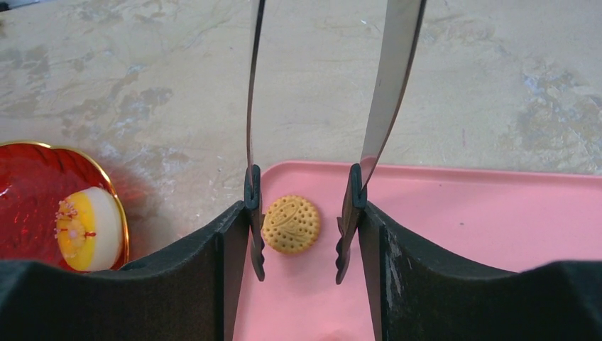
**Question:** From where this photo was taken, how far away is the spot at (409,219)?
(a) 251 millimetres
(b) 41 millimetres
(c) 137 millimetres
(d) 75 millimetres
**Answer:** a

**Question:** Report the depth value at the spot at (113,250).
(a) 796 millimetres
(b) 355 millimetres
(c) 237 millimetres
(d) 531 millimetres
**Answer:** c

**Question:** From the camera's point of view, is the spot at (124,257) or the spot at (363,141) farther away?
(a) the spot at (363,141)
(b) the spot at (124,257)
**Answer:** a

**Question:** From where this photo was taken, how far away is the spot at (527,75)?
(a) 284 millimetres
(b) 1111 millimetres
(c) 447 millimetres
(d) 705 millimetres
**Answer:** a

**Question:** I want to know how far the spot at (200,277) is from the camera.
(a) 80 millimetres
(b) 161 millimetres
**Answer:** a

